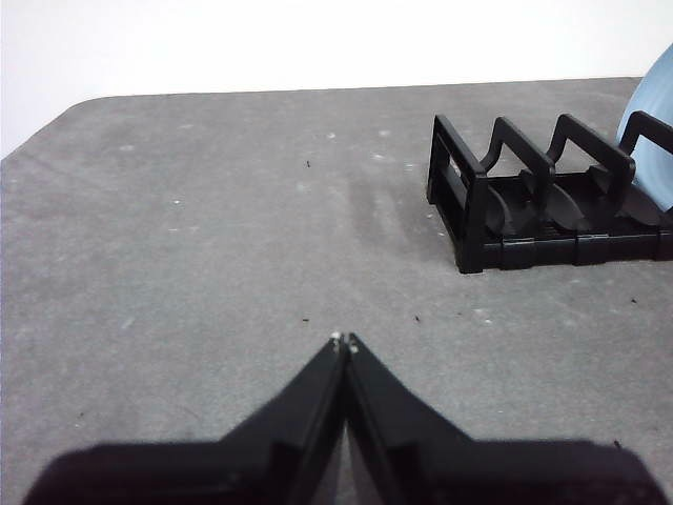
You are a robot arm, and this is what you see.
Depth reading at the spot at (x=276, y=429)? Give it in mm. 81 millimeters
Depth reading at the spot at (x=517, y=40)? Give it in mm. 750 millimeters
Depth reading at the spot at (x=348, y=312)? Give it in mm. 319 millimeters
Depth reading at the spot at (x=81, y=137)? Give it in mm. 597 millimeters
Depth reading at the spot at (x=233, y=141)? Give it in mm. 579 millimeters
